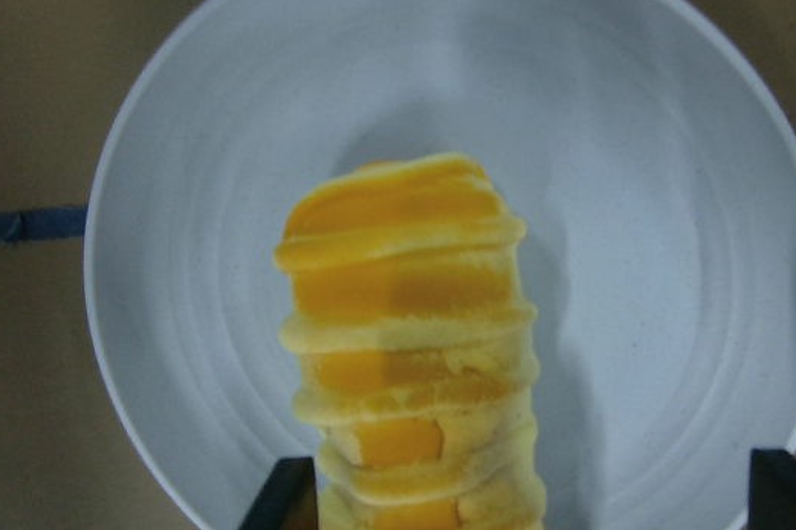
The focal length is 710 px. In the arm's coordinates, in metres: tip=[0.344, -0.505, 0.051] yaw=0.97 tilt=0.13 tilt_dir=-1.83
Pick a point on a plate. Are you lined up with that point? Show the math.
Plate: at (504, 43)
Going straight down, the gripper lands at: (531, 432)
Gap right in the image ≈ -0.007 m
Gap up in the image ≈ 0.097 m
Image right, in the arm's axes = (cos(yaw), sin(yaw)) = (cos(0.97), sin(0.97)) = (0.565, 0.825)
Image up, in the arm's axes = (-sin(yaw), cos(yaw)) = (-0.825, 0.565)
Move = gap right × image right + gap up × image up = -0.007 × (0.565, 0.825) + 0.097 × (-0.825, 0.565) = (-0.084, 0.049) m
New position = tip + move = (0.344, -0.505) + (-0.084, 0.049) = (0.260, -0.456) m
Distance to move = √((-0.084)² + 0.049²) = 0.097 m
Lined up (within 0.02 m)? 0.097 ≥ 0.02, so no
